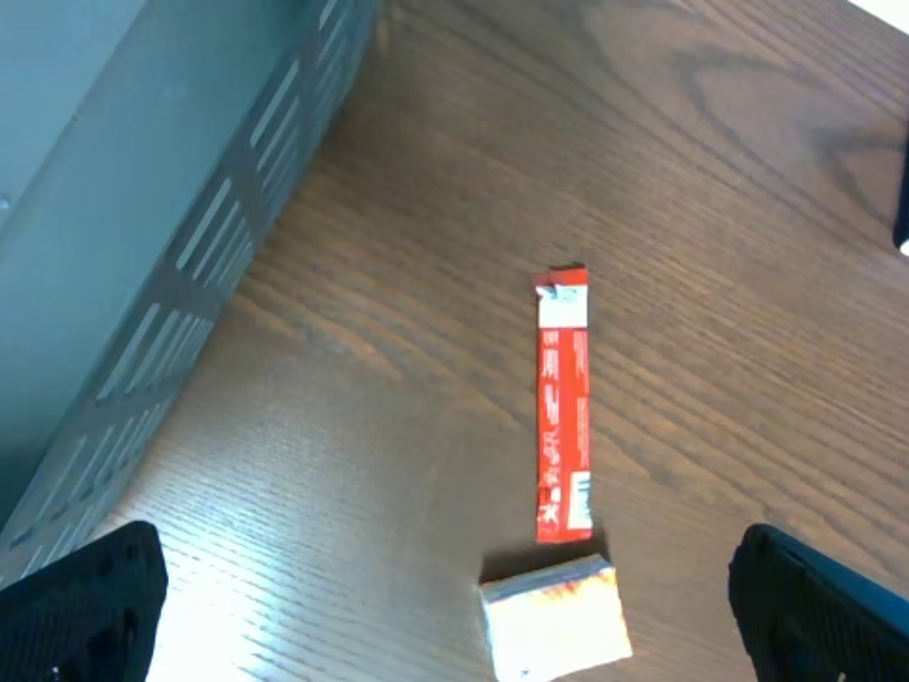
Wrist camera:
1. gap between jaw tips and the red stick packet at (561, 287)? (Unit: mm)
281 millimetres
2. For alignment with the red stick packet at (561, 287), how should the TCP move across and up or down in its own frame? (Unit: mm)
right by 70 millimetres and down by 58 millimetres
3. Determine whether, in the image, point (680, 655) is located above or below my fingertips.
below
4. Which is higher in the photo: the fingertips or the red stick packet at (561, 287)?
the red stick packet at (561, 287)
